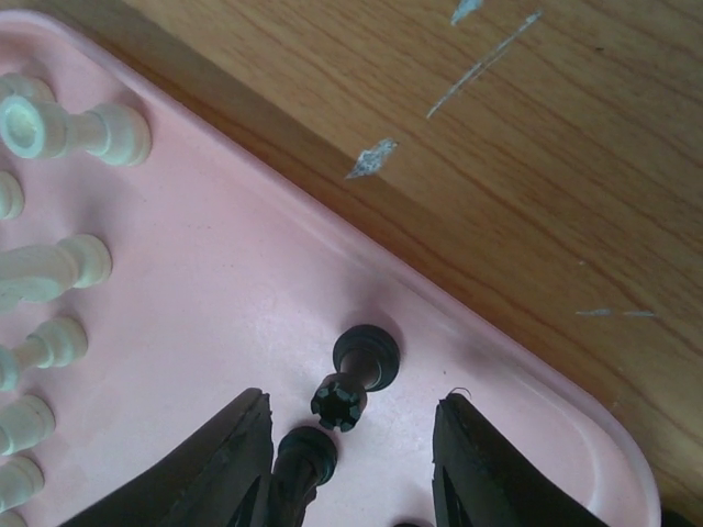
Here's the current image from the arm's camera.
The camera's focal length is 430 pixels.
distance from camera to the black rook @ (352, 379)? About 0.093 m
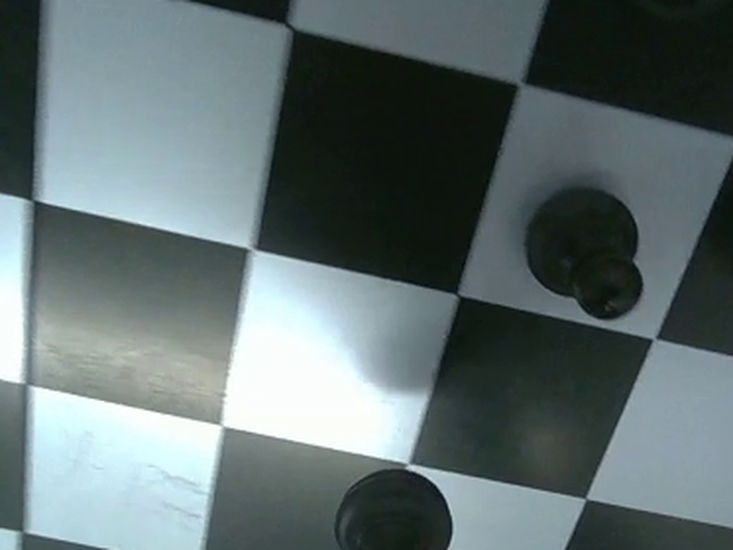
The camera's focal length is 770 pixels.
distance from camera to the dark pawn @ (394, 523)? About 0.098 m
